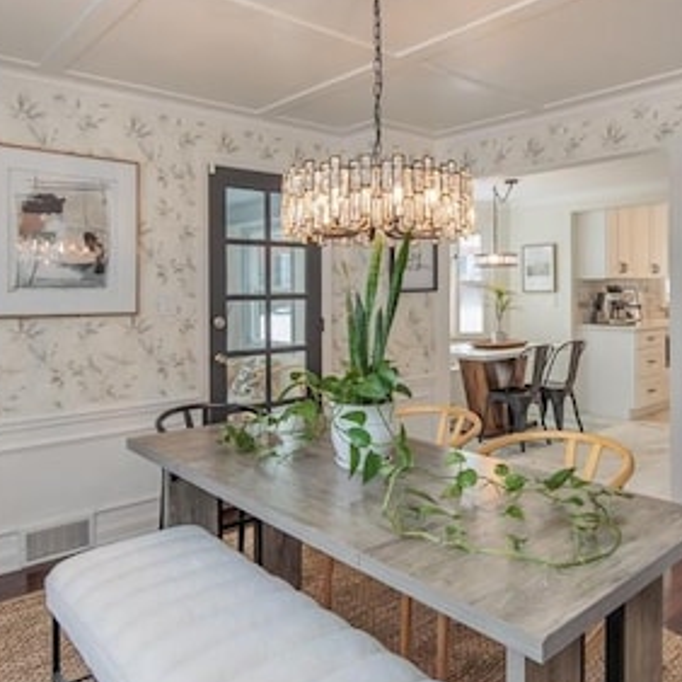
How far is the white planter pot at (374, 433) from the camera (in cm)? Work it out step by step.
Opposite edges: (329, 435), (393, 435)
Real size ~ 20.3 cm
Size in pixels = 393 - 329 = 64 px
Focal length ~ 640 px
Depth = focal length * real size / size in pixels = 640 * 20.3 / 64 = 203.0 cm
